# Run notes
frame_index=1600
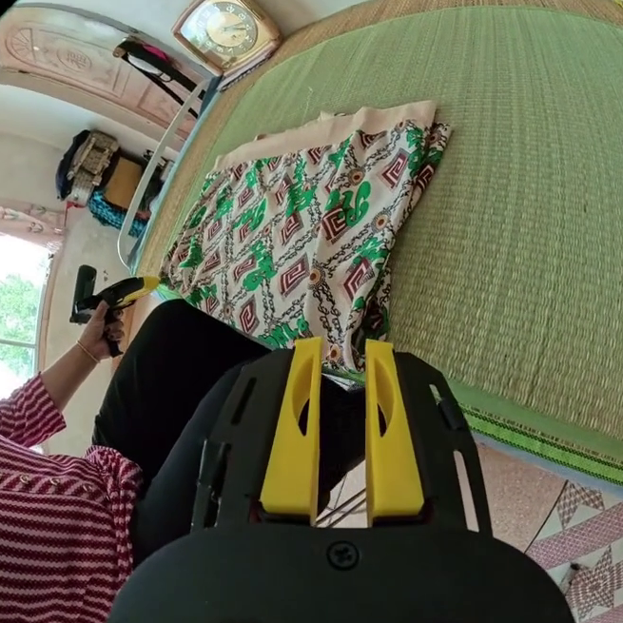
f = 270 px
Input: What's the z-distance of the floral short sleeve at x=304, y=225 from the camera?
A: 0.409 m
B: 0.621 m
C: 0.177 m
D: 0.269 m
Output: A
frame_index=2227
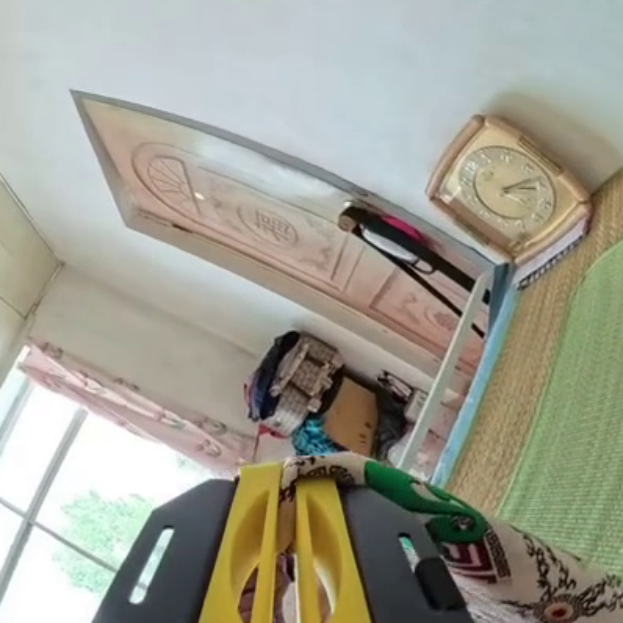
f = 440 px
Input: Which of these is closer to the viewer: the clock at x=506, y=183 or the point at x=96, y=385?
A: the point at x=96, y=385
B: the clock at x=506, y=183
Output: B
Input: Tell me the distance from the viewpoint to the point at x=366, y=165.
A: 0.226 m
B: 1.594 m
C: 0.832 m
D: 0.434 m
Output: B
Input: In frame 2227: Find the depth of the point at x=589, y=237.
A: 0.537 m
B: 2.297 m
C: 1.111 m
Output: C
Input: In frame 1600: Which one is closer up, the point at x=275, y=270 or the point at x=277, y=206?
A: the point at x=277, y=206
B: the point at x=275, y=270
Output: B
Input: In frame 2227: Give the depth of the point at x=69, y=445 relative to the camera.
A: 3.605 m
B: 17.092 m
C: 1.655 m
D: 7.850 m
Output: A
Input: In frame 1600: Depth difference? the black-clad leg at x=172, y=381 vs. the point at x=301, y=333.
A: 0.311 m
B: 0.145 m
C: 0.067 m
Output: B
